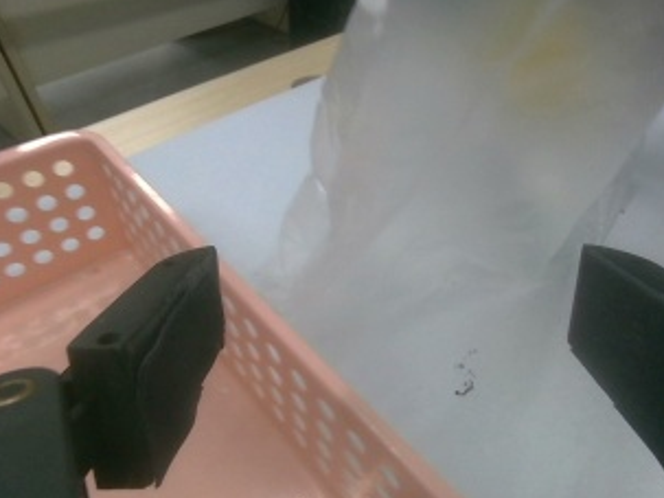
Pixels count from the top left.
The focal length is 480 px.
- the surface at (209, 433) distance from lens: 23 cm.
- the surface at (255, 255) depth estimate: 31 cm.
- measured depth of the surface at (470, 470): 22 cm.
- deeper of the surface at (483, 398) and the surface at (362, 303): The surface at (362, 303).
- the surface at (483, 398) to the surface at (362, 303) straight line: 8 cm.
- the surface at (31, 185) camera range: 26 cm.
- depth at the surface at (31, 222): 26 cm.
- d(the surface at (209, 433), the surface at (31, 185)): 16 cm.
